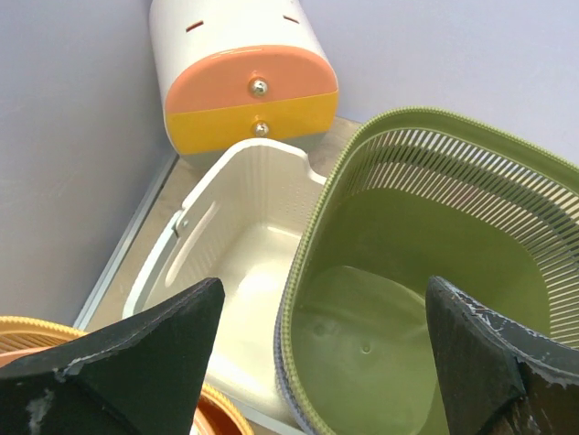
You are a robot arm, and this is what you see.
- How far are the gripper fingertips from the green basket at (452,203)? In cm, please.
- 25.5 cm
